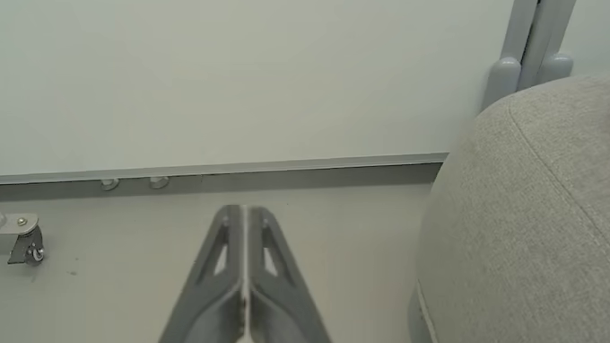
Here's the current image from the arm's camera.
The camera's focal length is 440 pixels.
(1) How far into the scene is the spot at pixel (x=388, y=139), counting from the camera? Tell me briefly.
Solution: Roughly 28.7 inches.
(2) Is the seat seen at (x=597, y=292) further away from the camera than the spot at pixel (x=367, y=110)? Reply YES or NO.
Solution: NO.
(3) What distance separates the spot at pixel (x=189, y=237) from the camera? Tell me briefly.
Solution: Around 28.1 inches.
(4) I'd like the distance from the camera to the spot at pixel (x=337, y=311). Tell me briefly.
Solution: Depth: 23.8 inches.
